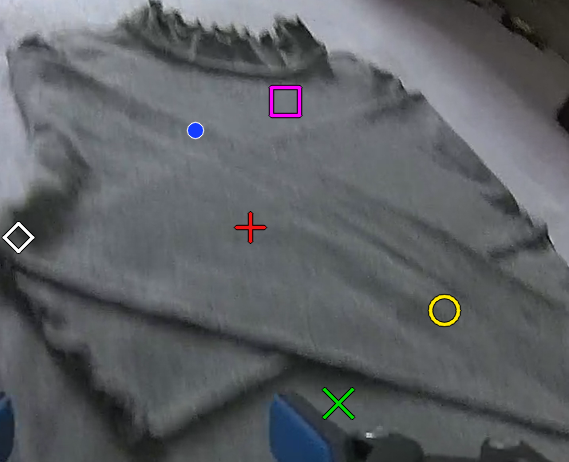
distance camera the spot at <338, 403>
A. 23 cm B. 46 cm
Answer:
A. 23 cm
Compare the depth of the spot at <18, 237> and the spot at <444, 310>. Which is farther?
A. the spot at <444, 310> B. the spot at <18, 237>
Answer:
A. the spot at <444, 310>
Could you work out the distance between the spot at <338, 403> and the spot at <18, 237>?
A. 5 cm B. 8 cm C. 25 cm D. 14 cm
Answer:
D. 14 cm
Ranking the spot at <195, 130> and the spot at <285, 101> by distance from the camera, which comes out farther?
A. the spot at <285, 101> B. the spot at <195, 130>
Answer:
A. the spot at <285, 101>
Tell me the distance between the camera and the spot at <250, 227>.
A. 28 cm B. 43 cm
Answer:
A. 28 cm
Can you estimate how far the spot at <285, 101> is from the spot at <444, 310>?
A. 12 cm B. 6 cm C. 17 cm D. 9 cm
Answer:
C. 17 cm
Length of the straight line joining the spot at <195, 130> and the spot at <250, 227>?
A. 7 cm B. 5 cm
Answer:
A. 7 cm
